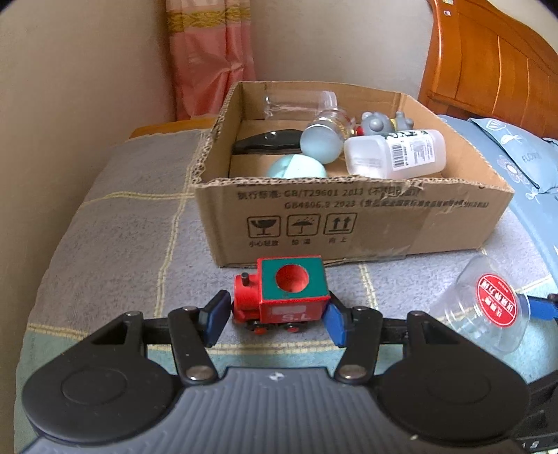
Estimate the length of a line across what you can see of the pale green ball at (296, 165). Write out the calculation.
Real size ≈ 4.5 cm
Edges: (269, 167), (323, 165)
Apparent size = √((323 - 269)² + (167 - 165)²) = 54 px
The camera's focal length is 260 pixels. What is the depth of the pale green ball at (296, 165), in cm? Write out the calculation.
Distance = focal length × real size / apparent size = 260 × 4.5 / 54 = 21.7 cm
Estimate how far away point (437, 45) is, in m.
0.608
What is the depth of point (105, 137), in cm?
34.6
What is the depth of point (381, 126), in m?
0.262
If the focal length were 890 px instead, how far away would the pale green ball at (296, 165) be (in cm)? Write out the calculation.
Distance = focal length × real size / apparent size = 890 × 4.5 / 54 = 74.2 cm
